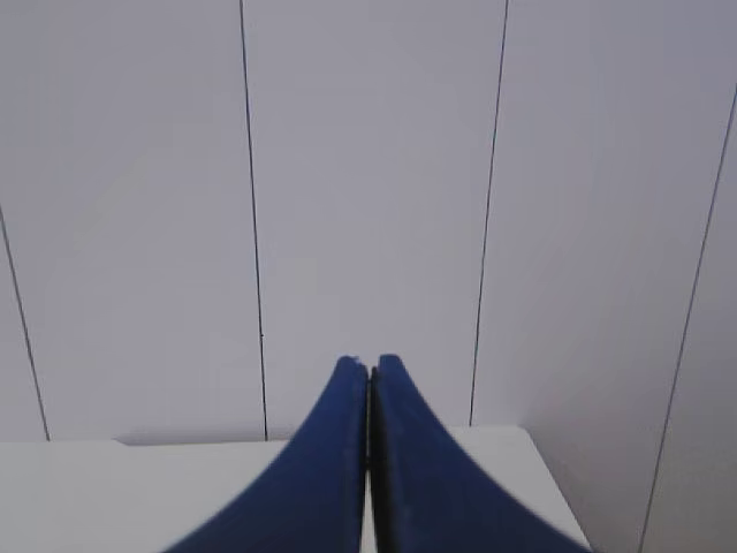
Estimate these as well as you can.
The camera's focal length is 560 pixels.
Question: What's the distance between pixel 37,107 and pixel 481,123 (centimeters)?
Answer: Approximately 66.3cm.

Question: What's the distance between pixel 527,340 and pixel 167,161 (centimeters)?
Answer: Approximately 68.0cm.

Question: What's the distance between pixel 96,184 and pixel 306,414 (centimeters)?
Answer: Approximately 53.0cm.

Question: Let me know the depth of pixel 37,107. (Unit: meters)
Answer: Depth: 0.837m.

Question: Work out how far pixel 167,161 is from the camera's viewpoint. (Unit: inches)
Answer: Close to 34.2in.

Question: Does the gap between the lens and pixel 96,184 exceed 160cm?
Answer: no

